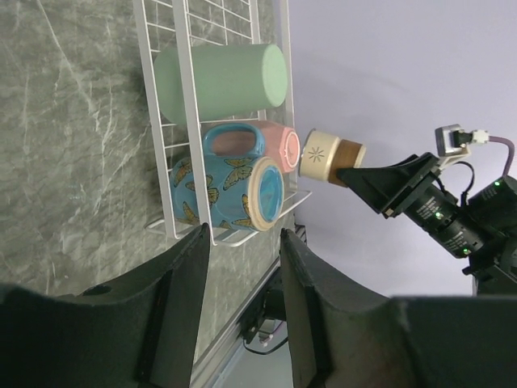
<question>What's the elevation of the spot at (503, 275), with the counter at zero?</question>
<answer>It's 407 millimeters up.</answer>
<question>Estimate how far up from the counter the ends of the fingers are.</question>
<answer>The drop is 239 millimeters.</answer>
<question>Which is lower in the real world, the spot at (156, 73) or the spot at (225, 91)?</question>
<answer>The spot at (156, 73) is lower.</answer>
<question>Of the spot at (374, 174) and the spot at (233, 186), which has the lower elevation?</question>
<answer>It's the spot at (233, 186).</answer>
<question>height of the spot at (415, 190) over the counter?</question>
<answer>Its height is 301 millimeters.</answer>
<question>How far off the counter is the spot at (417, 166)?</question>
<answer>It's 302 millimeters up.</answer>
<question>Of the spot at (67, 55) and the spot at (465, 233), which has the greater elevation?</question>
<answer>It's the spot at (465, 233).</answer>
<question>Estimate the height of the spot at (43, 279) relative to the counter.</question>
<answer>It's 0 millimeters up.</answer>
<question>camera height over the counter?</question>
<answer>It's 314 millimeters up.</answer>
